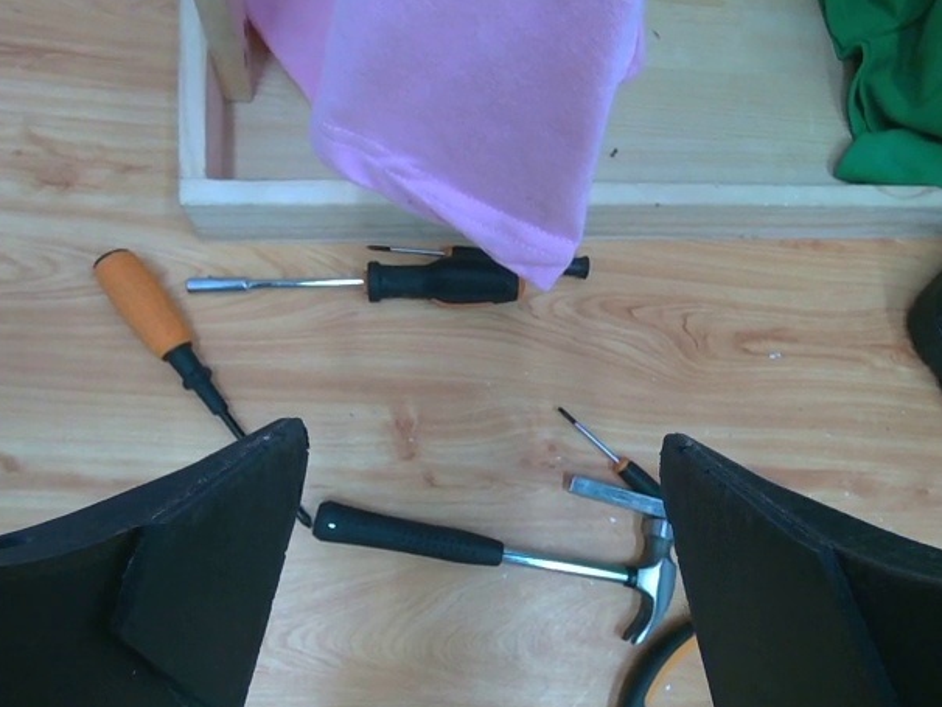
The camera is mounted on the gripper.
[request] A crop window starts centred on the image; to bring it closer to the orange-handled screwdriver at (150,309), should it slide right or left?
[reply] Left
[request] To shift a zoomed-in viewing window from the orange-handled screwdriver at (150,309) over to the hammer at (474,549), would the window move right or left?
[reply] Right
